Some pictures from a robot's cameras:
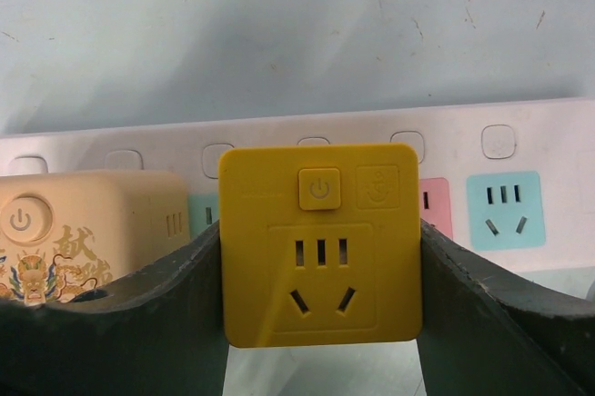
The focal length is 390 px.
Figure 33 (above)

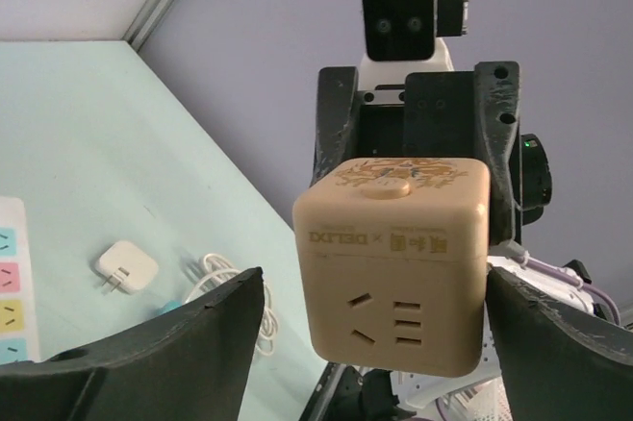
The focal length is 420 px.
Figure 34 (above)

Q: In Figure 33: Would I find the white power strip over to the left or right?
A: Right.
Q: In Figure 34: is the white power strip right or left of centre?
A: Left.
